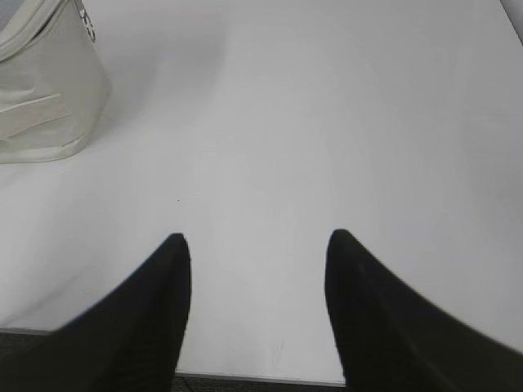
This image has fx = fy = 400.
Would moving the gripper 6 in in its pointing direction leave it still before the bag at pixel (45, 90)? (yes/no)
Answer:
Yes.
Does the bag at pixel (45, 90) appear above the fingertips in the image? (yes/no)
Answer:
Yes.
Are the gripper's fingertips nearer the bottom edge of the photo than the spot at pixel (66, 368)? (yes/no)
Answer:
No.
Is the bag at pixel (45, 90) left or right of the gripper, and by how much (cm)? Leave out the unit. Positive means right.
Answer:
-17.8
